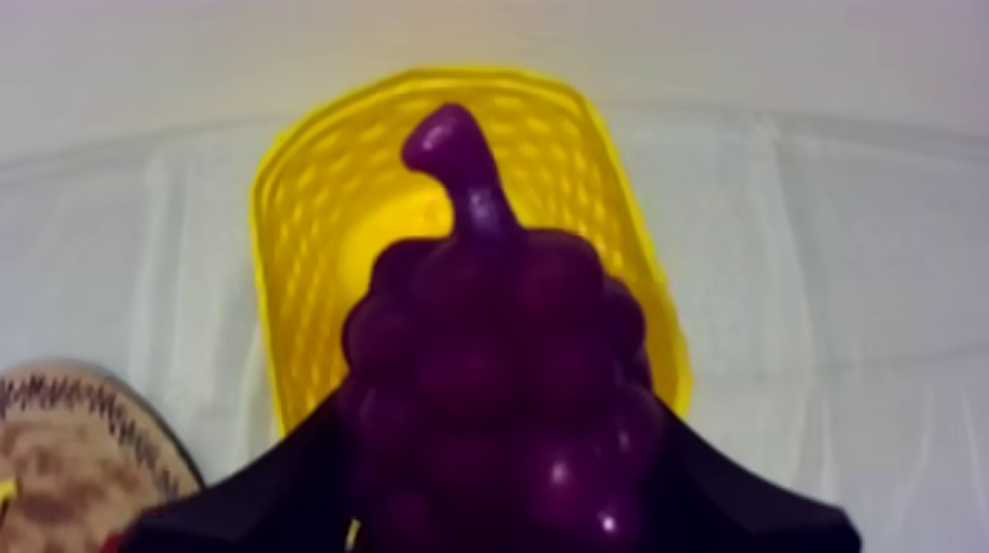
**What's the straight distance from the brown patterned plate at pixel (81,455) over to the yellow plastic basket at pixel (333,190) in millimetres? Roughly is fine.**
252 mm.

